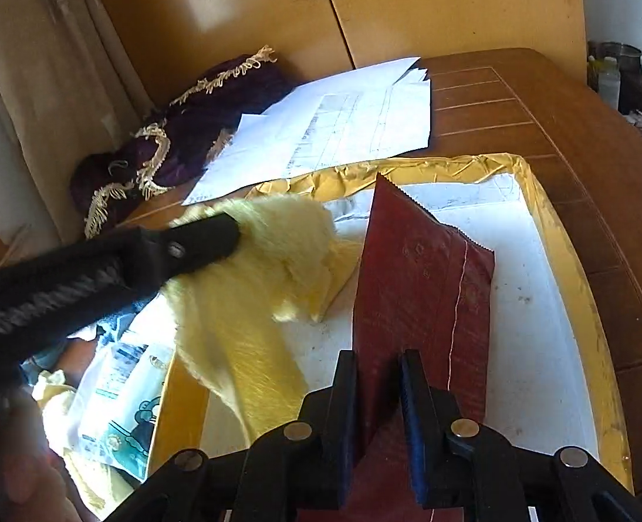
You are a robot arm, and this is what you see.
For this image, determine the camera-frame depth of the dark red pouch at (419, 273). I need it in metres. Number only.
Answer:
0.144
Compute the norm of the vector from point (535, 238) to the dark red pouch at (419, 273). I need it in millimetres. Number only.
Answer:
96
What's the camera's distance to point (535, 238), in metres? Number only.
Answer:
0.185
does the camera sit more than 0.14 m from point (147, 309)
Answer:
yes
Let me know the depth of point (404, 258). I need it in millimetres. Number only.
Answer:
141
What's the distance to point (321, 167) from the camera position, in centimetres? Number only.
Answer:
34.7
